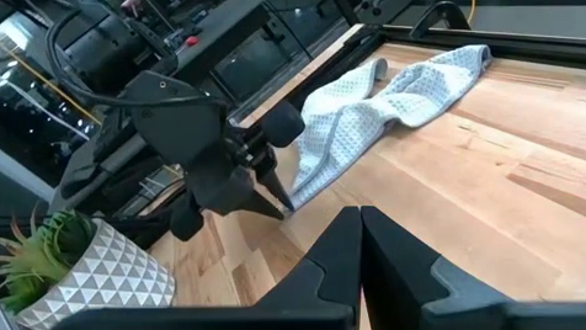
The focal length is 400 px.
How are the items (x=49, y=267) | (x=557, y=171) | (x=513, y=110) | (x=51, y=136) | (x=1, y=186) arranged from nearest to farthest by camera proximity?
(x=557, y=171) → (x=513, y=110) → (x=49, y=267) → (x=1, y=186) → (x=51, y=136)

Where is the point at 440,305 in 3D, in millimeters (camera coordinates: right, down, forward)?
(21, 20, 56)

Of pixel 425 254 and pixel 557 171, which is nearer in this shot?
pixel 425 254

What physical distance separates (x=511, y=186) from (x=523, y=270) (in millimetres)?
78

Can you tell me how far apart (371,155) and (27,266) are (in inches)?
14.99

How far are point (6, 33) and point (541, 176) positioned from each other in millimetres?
3320

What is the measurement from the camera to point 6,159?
2999mm

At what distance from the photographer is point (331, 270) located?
0.069 meters

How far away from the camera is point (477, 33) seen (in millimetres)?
486

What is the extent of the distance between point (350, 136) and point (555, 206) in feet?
0.828

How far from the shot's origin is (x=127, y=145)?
991 mm

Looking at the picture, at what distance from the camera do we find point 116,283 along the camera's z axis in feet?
1.475

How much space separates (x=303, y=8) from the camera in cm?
329.2

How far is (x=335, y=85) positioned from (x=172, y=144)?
30.5cm

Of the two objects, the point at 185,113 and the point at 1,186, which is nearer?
the point at 185,113

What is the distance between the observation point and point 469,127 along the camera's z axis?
39.5cm

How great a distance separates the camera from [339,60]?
695 millimetres

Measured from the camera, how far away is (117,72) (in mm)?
372

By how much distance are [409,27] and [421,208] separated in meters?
0.365

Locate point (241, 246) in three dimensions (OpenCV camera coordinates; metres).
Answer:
(-0.062, 0.100, 0.499)

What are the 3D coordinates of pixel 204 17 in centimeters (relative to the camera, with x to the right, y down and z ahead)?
(-25.2, -42.5, 116.3)

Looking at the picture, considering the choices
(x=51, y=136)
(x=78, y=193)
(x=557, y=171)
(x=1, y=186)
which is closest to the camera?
(x=557, y=171)

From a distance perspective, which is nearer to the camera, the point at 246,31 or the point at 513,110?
the point at 513,110
